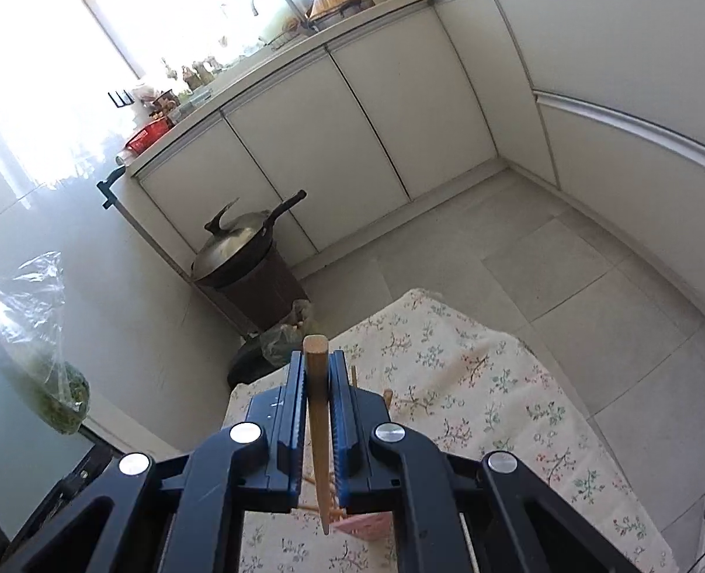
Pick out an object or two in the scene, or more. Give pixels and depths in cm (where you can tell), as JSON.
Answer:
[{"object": "holder", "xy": [363, 524], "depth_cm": 33.0}, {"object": "wooden chopstick", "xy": [318, 432]}]

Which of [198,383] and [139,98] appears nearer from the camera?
[198,383]

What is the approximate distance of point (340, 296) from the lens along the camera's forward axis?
1.271 m

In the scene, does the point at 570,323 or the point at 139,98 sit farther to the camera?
the point at 139,98

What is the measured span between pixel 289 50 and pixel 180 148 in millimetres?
491

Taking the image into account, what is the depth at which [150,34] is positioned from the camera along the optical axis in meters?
1.261

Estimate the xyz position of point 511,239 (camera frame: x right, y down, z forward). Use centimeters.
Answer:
(49.9, -14.3, 104.1)

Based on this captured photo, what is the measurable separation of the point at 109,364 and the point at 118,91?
1240mm

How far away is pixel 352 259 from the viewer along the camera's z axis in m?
1.402

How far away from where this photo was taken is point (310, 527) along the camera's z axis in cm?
42.2

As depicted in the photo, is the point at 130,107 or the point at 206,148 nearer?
the point at 206,148

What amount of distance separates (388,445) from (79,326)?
803 millimetres

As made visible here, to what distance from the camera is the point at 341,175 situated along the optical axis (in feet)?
3.989

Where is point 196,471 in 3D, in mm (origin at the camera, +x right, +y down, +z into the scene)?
(-32, 40, 64)

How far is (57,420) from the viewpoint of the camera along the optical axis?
1.049ft

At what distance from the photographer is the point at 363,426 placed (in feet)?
0.280

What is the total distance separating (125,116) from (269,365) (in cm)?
118.7

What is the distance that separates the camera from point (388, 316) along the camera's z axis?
660 mm
